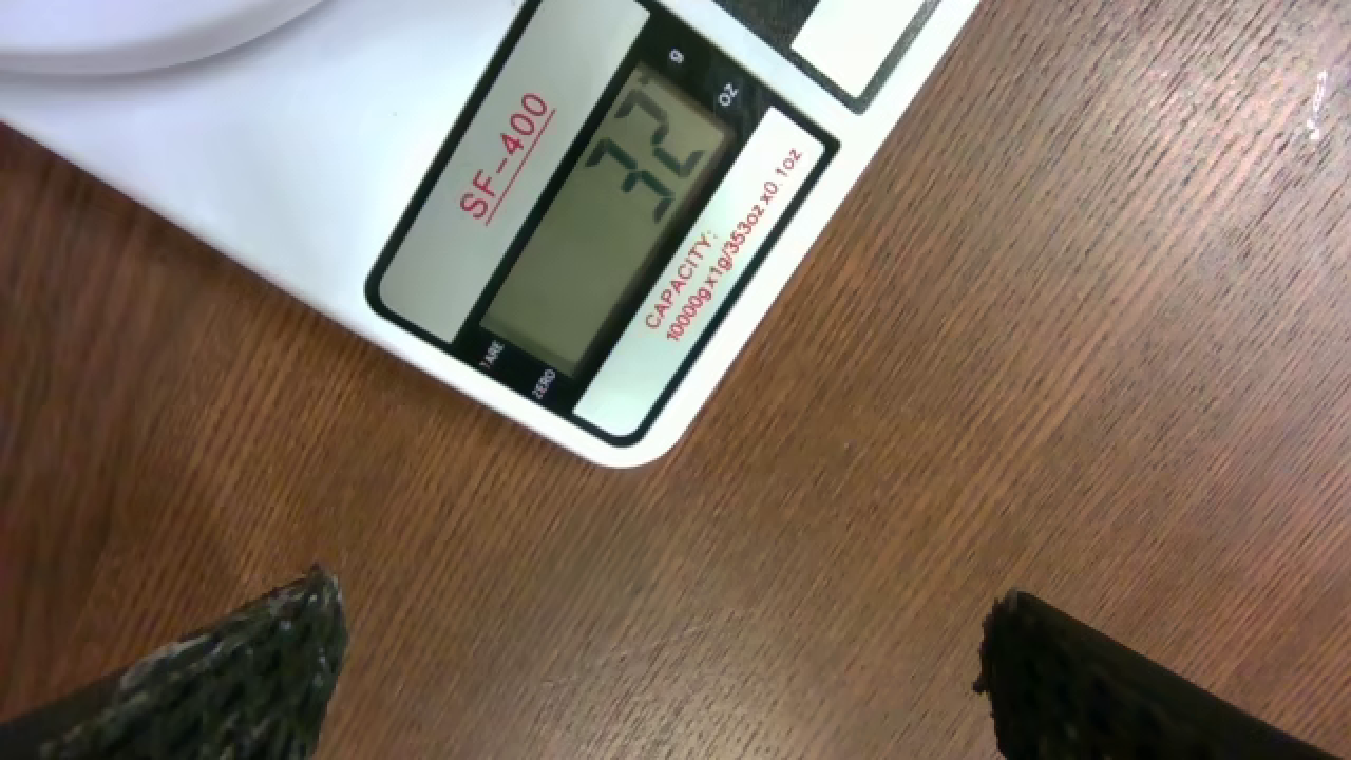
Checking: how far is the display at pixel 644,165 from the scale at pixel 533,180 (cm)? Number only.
1.9
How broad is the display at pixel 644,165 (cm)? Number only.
1.9
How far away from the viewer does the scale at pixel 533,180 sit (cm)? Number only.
11.5
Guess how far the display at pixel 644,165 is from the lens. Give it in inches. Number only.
4.6
